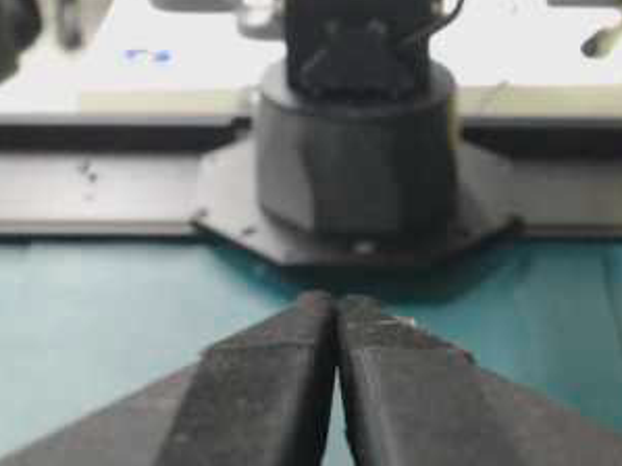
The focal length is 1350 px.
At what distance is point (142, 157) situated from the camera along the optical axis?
0.837 m

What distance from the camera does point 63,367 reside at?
62.3cm

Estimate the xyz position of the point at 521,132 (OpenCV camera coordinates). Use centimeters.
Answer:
(12.2, -5.8, 78.3)

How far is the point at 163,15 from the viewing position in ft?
3.723

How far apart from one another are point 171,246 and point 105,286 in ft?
0.155

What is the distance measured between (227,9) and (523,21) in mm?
250

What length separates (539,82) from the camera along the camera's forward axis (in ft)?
3.382

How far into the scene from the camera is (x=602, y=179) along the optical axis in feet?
2.436

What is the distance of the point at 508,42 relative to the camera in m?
1.102

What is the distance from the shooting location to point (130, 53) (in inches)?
41.53

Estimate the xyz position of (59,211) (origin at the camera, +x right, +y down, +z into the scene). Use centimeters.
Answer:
(-14.1, -1.2, 76.9)

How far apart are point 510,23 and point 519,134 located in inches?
15.07

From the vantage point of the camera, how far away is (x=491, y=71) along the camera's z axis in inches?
41.07

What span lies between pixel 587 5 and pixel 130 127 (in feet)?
1.705

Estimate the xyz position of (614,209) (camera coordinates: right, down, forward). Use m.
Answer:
(0.161, -0.013, 0.712)

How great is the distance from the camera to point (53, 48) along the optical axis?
2987mm
